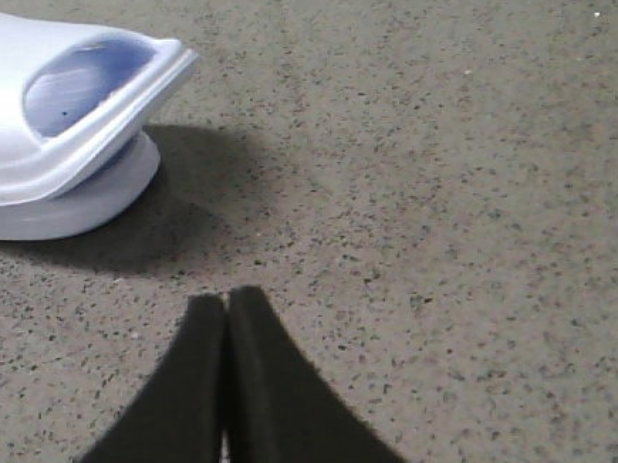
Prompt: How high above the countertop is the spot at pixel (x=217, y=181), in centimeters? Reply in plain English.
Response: Its height is 0.0 centimeters.

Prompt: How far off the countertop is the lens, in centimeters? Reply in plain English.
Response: The camera is at 19.8 centimeters.

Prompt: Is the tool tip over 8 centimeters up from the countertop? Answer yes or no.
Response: yes

